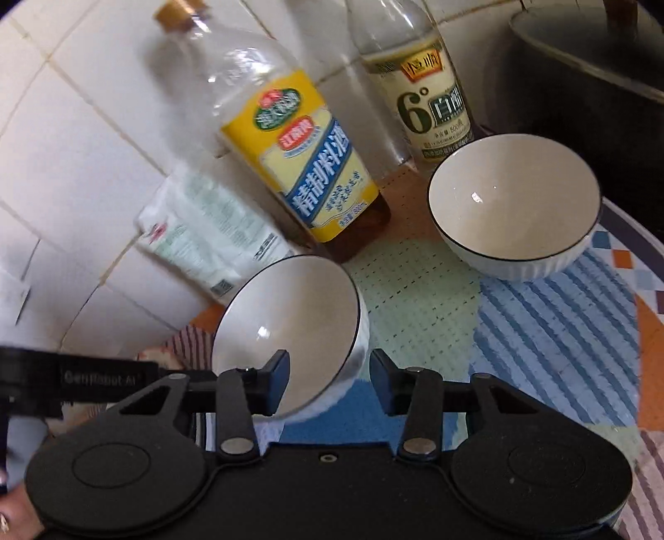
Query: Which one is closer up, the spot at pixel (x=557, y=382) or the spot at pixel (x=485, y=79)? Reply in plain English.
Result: Should be the spot at pixel (x=557, y=382).
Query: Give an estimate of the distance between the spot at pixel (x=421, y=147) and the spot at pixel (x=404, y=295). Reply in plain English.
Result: The distance is about 12.7 cm.
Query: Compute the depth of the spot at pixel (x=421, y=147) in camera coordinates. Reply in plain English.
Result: 23.6 cm, roughly.
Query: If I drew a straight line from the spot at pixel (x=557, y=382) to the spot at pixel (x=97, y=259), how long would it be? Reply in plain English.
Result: Around 41.2 cm.
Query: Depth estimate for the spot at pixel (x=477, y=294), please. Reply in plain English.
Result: Maybe 19.5 cm.
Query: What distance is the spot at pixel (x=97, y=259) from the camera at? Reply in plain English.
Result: 26.5 cm or so.
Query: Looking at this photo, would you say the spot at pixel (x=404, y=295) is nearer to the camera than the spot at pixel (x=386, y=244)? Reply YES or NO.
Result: YES.
